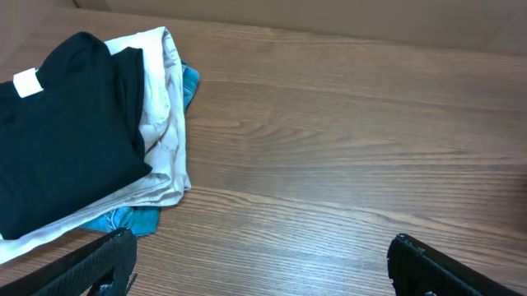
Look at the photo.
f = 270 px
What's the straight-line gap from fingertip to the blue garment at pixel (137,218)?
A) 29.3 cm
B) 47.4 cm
A
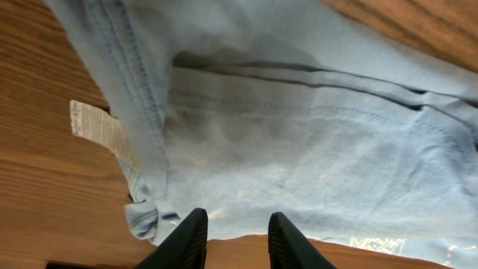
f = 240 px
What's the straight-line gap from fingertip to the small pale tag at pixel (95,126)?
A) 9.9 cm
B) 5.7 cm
A
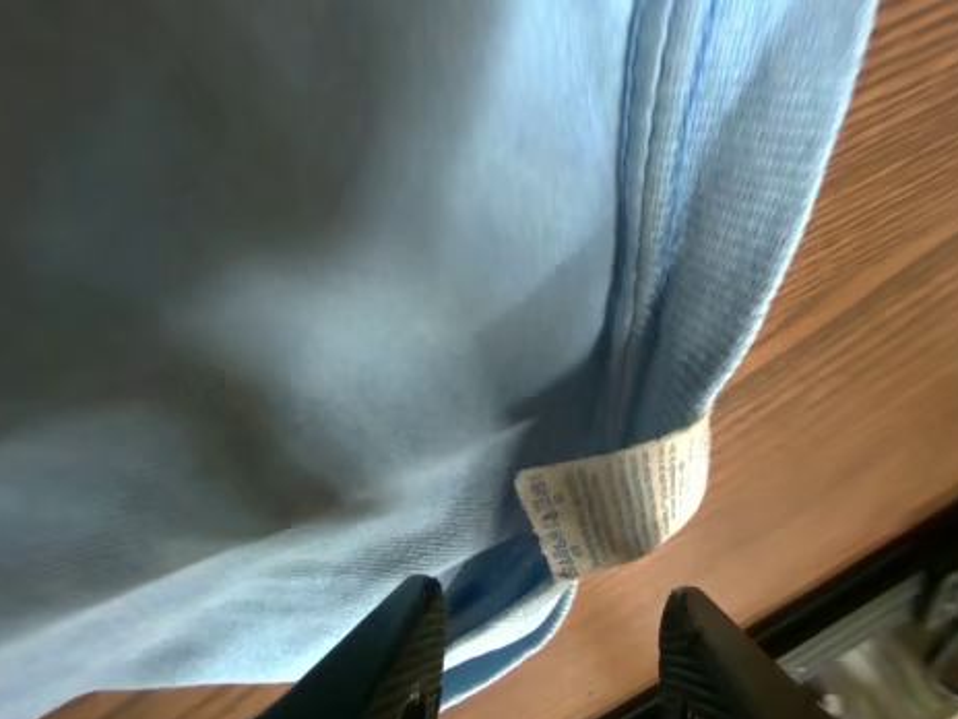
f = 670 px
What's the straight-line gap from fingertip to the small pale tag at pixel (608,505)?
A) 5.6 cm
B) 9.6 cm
A
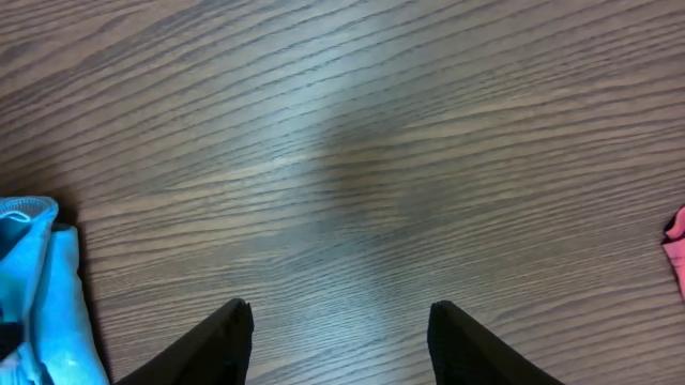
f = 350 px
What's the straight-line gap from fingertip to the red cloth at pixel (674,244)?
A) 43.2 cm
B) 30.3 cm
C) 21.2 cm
B
